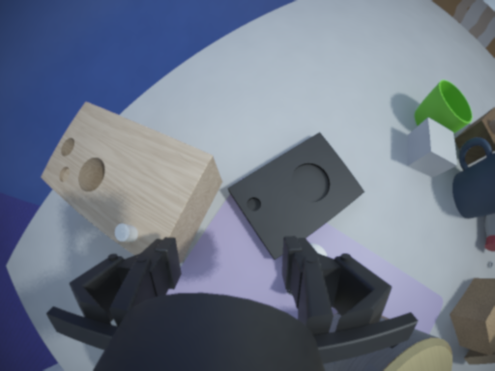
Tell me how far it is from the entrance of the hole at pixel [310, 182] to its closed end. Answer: 0.5 cm.
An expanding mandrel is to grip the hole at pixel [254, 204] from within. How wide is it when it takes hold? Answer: 1.2 cm.
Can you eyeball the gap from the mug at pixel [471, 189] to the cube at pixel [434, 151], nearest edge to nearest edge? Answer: 3.0 cm.
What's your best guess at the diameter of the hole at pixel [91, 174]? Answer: 2.9 cm.
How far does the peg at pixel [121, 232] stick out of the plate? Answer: 1.2 cm.
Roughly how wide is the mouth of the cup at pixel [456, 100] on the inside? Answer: 6.0 cm.
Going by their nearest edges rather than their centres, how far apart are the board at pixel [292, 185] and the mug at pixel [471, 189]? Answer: 15.6 cm.
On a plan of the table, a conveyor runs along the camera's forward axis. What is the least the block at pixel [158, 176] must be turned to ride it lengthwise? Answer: 64°.
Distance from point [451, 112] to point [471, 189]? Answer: 9.6 cm.
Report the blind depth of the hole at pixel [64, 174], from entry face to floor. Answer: 0.5 cm.
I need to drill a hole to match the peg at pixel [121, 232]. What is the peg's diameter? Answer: 1.1 cm.
